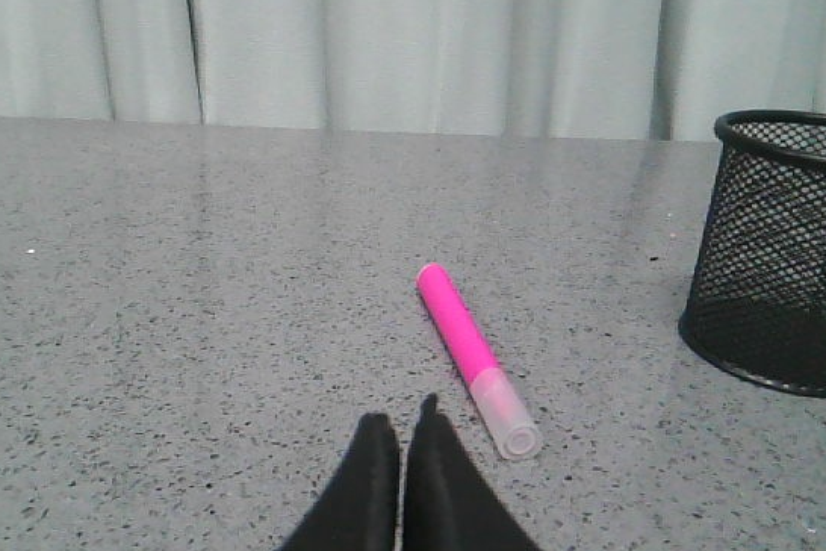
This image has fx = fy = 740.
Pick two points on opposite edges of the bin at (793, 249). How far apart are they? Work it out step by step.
Physical size ≈ 12.5 cm
Opposite edges: (776, 387), (814, 114)
Size in the image = sqrt((814 - 776)^2 + (387 - 114)^2) = 276 px
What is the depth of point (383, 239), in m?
0.42
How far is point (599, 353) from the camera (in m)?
0.32
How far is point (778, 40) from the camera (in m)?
0.65
